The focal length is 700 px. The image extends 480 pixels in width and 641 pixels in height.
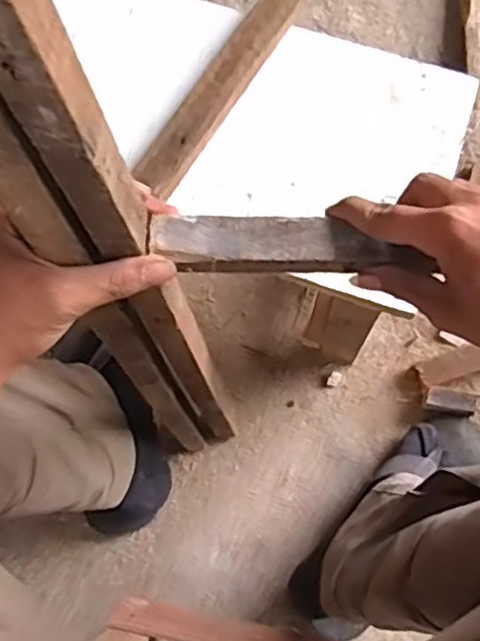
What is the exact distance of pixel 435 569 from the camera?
51.1 cm

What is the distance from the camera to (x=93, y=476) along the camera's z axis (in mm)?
640

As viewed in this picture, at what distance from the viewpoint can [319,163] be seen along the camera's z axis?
59.0cm

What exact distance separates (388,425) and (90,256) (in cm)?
50.4

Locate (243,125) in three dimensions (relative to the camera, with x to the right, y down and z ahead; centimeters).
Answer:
(0.5, -16.8, 60.2)

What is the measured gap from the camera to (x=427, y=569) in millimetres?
518

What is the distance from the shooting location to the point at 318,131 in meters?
0.600

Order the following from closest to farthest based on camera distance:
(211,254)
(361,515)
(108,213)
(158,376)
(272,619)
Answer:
(108,213) → (211,254) → (158,376) → (361,515) → (272,619)

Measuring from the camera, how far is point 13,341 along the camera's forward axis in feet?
1.233

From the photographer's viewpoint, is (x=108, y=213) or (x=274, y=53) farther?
(x=274, y=53)

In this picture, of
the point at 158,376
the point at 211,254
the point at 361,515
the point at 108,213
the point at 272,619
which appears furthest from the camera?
the point at 272,619

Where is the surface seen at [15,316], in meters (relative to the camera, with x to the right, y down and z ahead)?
(-0.115, -0.002, 0.373)

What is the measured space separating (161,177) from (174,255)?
0.190 meters

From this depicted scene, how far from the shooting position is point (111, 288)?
1.242 ft

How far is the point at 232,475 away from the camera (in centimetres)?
78.5

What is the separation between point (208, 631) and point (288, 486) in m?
0.181

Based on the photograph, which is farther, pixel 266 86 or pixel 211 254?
pixel 266 86

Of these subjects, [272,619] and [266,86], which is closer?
[266,86]

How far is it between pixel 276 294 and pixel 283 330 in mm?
44

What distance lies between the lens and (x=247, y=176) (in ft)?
1.941

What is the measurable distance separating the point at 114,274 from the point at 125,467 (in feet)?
1.134

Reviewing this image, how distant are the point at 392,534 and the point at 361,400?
21.7cm

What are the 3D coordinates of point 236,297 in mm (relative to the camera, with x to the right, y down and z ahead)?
(-2, -27, 836)
